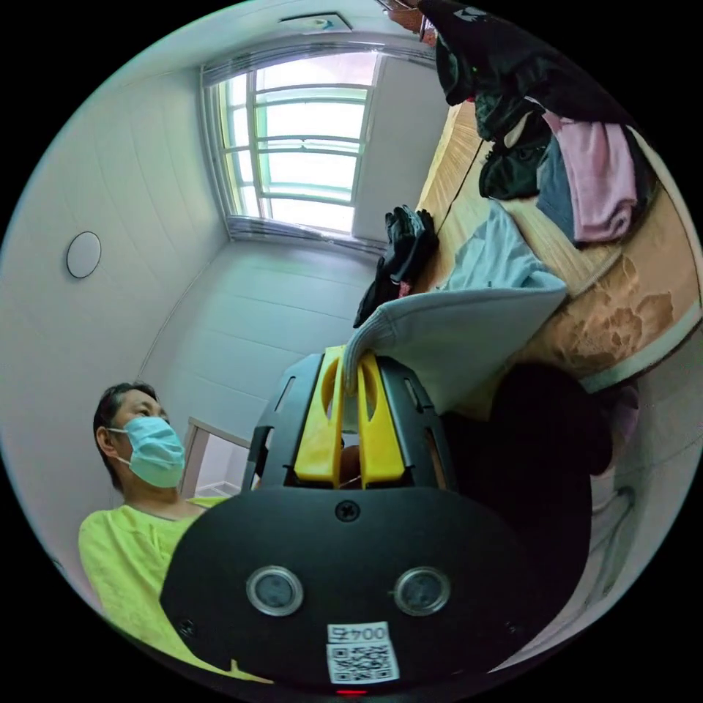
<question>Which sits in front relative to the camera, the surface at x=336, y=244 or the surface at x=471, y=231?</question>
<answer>Comparing the surface at x=336, y=244 with the surface at x=471, y=231, the nearer to the camera is the surface at x=471, y=231.</answer>
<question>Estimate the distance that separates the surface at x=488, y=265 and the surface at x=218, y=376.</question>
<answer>Taking depth into account, the surface at x=488, y=265 and the surface at x=218, y=376 are 1.987 metres apart.</answer>
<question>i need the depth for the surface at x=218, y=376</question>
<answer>The depth of the surface at x=218, y=376 is 1.607 metres.</answer>
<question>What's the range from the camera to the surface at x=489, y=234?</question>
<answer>From where the picture was taken, the surface at x=489, y=234 is about 0.307 metres away.</answer>
